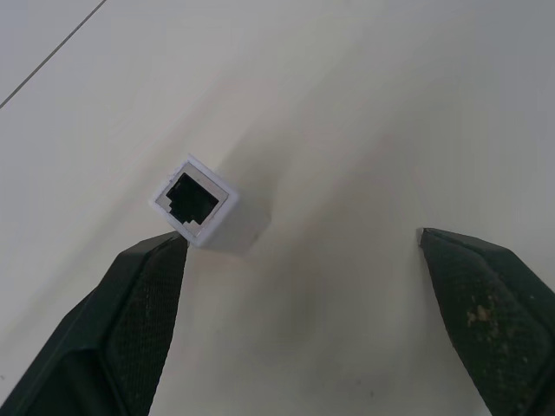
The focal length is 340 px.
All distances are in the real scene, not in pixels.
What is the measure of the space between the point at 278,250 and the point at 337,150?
0.04 metres

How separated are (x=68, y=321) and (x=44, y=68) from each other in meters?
0.19

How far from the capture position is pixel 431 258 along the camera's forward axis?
0.10 metres

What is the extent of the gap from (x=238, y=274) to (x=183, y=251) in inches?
0.97

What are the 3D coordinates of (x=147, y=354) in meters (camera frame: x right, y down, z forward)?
(-0.027, 0.030, 0.070)

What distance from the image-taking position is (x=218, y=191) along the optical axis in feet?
0.31

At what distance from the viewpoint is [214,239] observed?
118 millimetres

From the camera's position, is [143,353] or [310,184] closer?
[143,353]

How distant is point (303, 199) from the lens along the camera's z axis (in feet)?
0.40

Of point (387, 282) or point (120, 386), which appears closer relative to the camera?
point (120, 386)

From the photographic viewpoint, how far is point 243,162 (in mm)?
132

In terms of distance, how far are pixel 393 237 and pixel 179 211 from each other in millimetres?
67

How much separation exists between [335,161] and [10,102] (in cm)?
18.8

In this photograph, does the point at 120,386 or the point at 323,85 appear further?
the point at 323,85

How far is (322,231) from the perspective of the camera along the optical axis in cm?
11.5

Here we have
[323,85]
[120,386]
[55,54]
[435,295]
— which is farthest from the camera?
[55,54]

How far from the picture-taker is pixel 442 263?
9.0 cm

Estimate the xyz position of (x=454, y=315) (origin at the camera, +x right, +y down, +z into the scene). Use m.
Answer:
(0.043, 0.026, 0.081)

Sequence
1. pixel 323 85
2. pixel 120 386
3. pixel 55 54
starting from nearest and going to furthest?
pixel 120 386
pixel 323 85
pixel 55 54

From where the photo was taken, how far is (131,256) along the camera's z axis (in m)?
0.08

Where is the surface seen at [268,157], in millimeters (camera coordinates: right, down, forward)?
(-3, -20, 130)

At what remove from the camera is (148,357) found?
7.0cm
